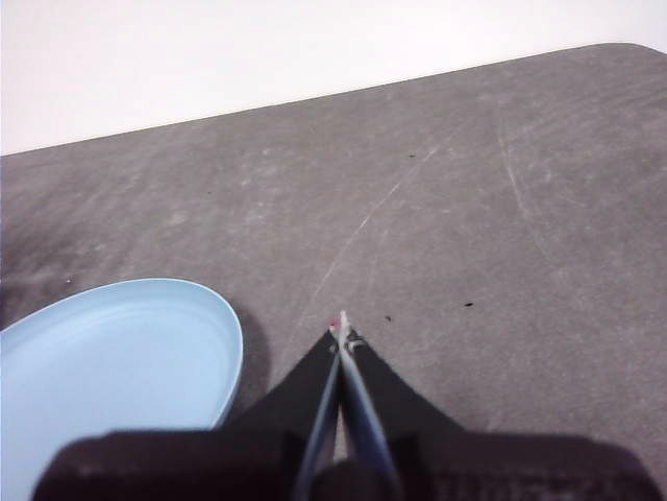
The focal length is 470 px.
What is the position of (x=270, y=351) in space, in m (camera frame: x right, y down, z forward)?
(-0.046, 0.066, 0.302)

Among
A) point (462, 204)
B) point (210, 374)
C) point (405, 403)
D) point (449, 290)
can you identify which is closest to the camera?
point (405, 403)

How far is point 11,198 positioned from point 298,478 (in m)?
0.682

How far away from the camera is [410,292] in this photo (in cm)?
32.5

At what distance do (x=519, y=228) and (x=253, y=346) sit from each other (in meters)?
0.219

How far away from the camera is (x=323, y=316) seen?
0.321m

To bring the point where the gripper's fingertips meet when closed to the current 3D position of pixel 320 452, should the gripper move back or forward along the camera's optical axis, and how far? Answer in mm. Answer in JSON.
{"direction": "back", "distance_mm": 41}

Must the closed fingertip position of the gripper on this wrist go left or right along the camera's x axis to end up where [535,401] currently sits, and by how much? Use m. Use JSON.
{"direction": "right", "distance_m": 0.099}

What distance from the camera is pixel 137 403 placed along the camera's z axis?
0.918ft

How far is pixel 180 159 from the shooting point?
0.617 metres

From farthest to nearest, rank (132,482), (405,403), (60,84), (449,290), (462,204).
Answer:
1. (60,84)
2. (462,204)
3. (449,290)
4. (405,403)
5. (132,482)

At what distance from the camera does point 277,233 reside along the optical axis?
1.378ft

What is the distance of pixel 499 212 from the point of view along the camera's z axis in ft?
1.273

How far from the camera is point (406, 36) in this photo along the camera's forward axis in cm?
70.9

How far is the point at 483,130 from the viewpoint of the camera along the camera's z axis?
52.7 centimetres

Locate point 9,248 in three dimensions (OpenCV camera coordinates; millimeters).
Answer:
(-341, 0, 485)

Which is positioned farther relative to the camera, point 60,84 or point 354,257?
point 60,84

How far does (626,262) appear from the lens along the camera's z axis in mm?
312

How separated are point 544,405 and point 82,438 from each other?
0.251 metres

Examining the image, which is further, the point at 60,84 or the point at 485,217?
the point at 60,84

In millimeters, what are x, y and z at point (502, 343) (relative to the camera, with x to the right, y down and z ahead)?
(94, 55, 275)

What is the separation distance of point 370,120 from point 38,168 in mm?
483

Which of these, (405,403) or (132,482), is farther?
(405,403)

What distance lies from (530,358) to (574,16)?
0.647 meters

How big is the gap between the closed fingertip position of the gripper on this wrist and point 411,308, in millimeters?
185

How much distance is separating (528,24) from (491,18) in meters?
0.059

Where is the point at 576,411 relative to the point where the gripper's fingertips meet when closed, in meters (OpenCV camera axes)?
(0.116, 0.054, 0.099)
